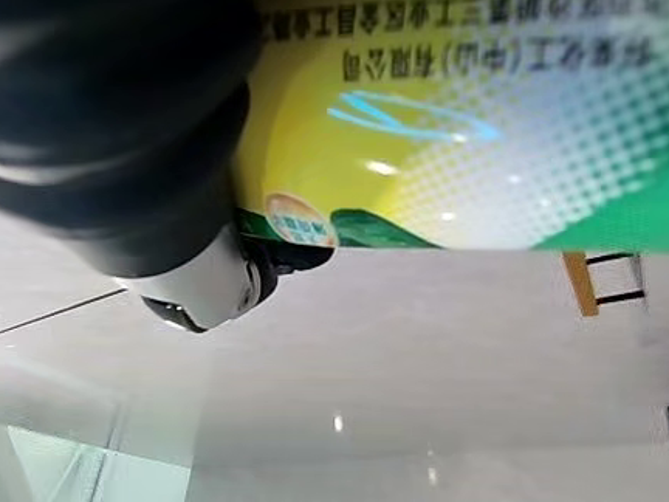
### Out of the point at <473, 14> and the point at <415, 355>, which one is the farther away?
the point at <415, 355>

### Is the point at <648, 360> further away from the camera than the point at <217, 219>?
yes

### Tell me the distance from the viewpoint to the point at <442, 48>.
8.3 cm

